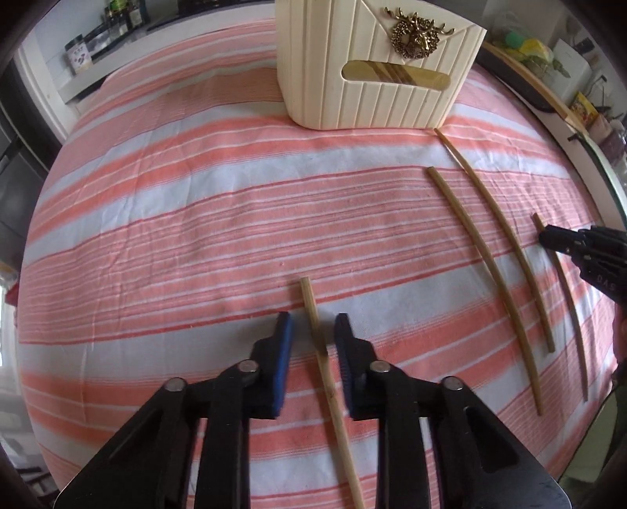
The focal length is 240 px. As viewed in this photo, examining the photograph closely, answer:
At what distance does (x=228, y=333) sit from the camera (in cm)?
12.1

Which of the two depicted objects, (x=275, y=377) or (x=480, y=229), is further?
(x=480, y=229)

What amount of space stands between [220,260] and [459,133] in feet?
0.84

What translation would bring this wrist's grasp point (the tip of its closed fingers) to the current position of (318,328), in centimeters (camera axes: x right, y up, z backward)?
(0.4, -0.2, 0.6)

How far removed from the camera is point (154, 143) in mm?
168

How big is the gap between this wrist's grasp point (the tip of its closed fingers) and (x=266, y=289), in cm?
3.0

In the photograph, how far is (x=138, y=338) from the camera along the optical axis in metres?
0.11

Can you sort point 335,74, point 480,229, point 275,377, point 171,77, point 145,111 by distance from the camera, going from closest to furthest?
point 275,377, point 335,74, point 480,229, point 145,111, point 171,77

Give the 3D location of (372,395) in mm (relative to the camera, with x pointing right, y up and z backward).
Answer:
(20, -45, -69)

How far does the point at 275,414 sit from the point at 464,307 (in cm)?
12.9

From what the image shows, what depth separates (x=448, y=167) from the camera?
17.4 centimetres

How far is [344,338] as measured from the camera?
97 mm

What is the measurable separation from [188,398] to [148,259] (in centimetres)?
10.6

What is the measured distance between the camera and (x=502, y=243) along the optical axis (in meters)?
0.15

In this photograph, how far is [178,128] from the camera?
17.5cm

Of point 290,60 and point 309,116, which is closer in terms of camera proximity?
point 290,60

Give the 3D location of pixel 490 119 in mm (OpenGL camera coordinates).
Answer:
(244, 190, -220)

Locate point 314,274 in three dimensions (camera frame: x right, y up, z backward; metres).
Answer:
(0.001, -0.008, -0.135)

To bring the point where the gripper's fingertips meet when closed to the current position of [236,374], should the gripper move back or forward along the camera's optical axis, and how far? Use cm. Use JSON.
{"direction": "back", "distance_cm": 5.8}

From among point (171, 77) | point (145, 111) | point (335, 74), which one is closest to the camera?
point (335, 74)

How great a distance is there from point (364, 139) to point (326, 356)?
163 mm

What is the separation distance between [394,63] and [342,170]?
9.4 cm

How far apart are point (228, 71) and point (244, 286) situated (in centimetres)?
26.9

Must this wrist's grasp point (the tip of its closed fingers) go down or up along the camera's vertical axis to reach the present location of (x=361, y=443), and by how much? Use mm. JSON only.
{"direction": "down", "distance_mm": 65}

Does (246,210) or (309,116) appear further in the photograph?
(309,116)

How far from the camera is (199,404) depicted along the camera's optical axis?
6.4 centimetres

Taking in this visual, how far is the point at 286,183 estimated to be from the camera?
0.513 feet
